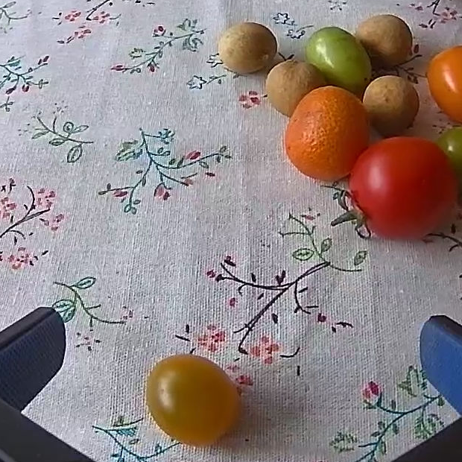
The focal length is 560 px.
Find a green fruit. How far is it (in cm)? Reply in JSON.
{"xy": [335, 54], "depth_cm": 23.8}
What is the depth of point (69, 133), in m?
0.251
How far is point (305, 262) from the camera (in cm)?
20.6
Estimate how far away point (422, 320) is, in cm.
18.9
